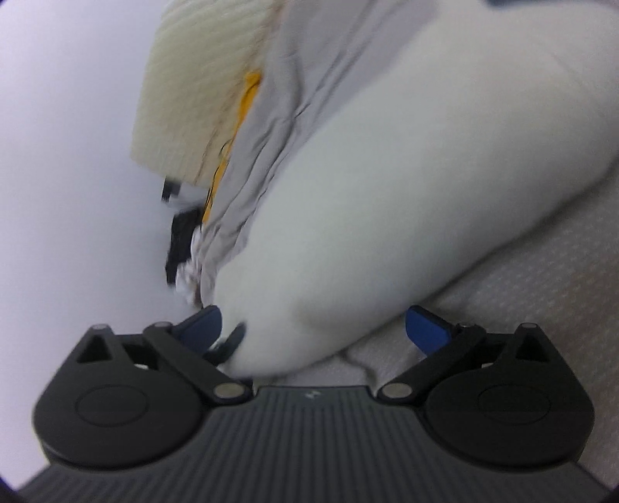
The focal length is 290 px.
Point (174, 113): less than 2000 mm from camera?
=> yes
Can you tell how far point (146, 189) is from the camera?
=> around 123.8 cm
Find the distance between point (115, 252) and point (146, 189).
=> around 39.6 cm
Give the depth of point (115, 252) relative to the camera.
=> around 126.3 cm
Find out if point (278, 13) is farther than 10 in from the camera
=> yes
